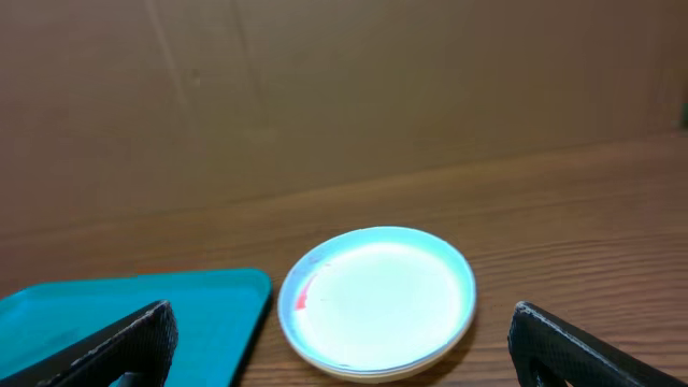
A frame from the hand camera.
Please verify whether the lens is less than 81cm from the point at (402,258).
yes

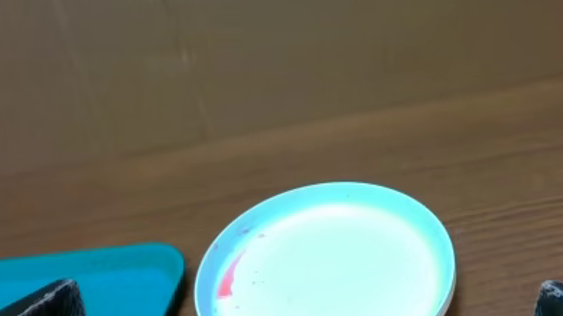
Please verify whether the lens is less than 80cm from the point at (194,95).
yes

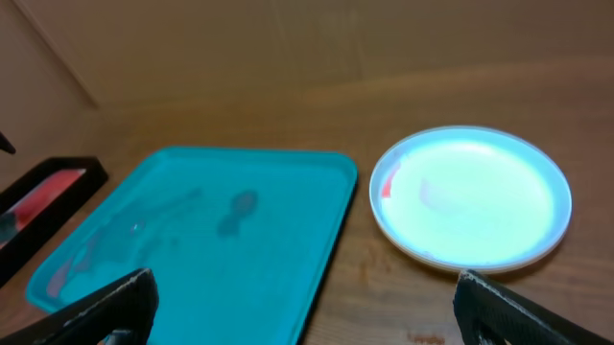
Please verify whether the lens is less than 60cm from the point at (547,282).
yes

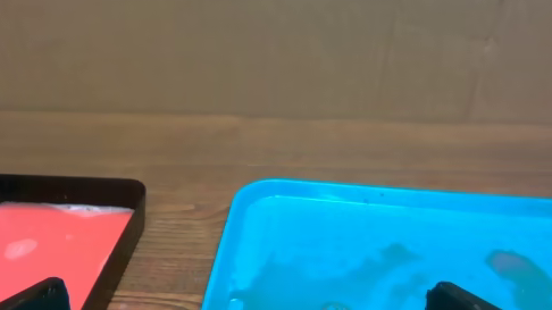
Please verify whether the lens is less than 200cm from the point at (337,95).
yes

